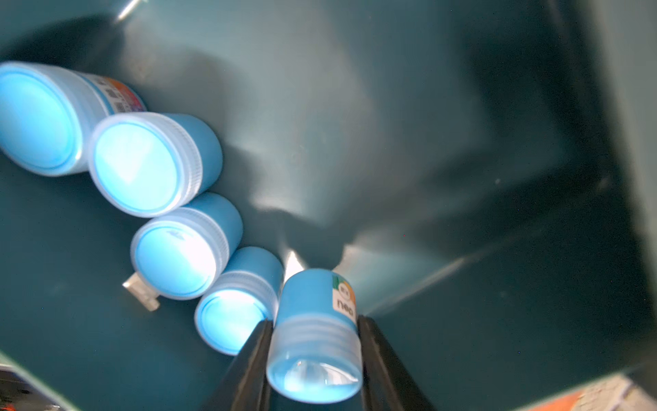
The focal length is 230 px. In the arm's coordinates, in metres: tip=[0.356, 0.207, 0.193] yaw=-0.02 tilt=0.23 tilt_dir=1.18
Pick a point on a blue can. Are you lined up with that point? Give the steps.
Blue can: at (316, 360)
Going straight down, the gripper lands at: (318, 333)
Offset right in the picture ≈ -0.003 m
Offset up in the picture ≈ 0.006 m (measured parallel to the ground, though from here the point appears below the landing spot)
Picture right, in the arm's axes = (cos(yaw), sin(yaw)) = (cos(-0.02), sin(-0.02)) = (1.000, -0.020)
Picture up, in the arm's axes = (-sin(yaw), cos(yaw)) = (0.020, 1.000)
Move = offset right × picture right + offset up × picture up = -0.003 × (1.000, -0.020) + 0.006 × (0.020, 1.000) = (-0.003, 0.006) m
Goal = tip + move = (0.356, 0.207) + (-0.003, 0.006) = (0.353, 0.213) m
Length of the move = √((-0.003)² + 0.006²) = 0.007 m
Lined up (within 0.02 m)? 0.007 < 0.02, so yes
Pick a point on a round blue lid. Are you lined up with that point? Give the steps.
Round blue lid: at (135, 167)
Going straight down, the gripper lands at: (318, 333)
Offset right in the picture ≈ -0.072 m
Offset up in the picture ≈ 0.063 m
Picture right, in the arm's axes = (cos(yaw), sin(yaw)) = (cos(-0.02), sin(-0.02)) = (1.000, -0.020)
Picture up, in the arm's axes = (-sin(yaw), cos(yaw)) = (0.020, 1.000)
Move = offset right × picture right + offset up × picture up = -0.072 × (1.000, -0.020) + 0.063 × (0.020, 1.000) = (-0.071, 0.064) m
Goal = tip + move = (0.356, 0.207) + (-0.071, 0.064) = (0.285, 0.271) m
Length of the move = √((-0.071)² + 0.064²) = 0.096 m
Lined up (within 0.02 m)? 0.096 ≥ 0.02, so no
